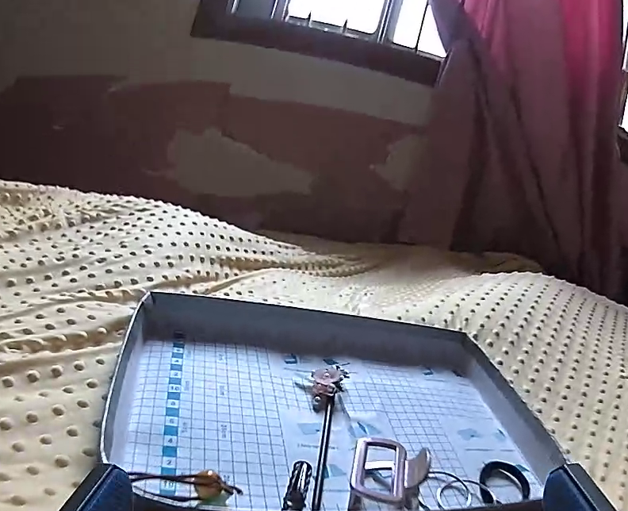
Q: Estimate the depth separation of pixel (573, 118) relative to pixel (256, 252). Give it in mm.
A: 327 mm.
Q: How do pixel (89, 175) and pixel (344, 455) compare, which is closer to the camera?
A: Pixel (344, 455).
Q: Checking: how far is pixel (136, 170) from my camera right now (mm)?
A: 1194 mm.
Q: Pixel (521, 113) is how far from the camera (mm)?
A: 1155 mm.
